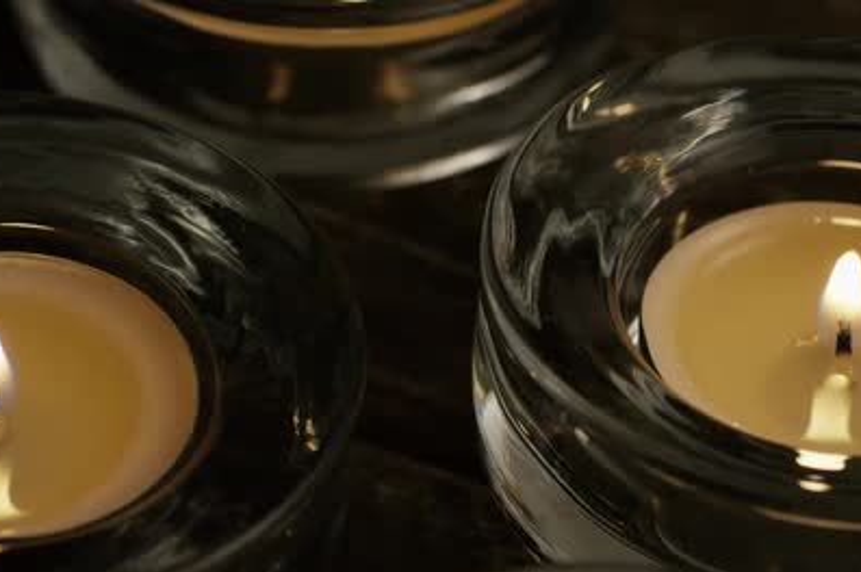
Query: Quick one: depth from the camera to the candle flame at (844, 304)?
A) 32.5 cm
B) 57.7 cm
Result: A
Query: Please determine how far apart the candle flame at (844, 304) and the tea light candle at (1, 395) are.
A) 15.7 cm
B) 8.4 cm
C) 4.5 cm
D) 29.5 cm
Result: B
